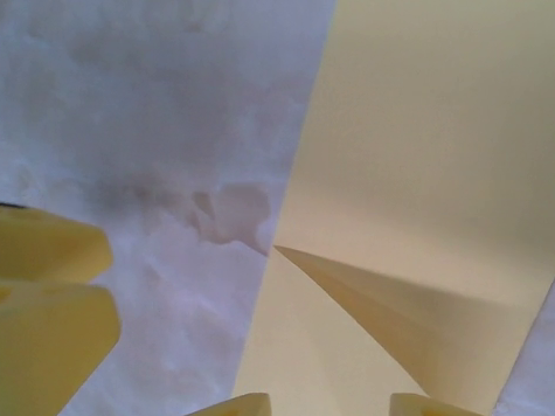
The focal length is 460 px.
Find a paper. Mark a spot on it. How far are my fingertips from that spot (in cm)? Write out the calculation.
Where the fingertips would meet: at (331, 414), depth ≈ 9.3 cm
Paper: at (472, 102), depth ≈ 13.7 cm
Ahead = object depth − fingertip depth = 13.7 − 9.3 = 4.4 cm
Right of the fingertips ≈ 4.2 cm
Down from the fingertips ≈ -7.7 cm
Straight-line distance = √(ahead² + right² + down²) = √(4.4² + 4.2² + (-7.7)²) = 9.8 cm
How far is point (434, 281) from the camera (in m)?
0.148
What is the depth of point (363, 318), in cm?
16.1
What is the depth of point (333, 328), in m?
0.167
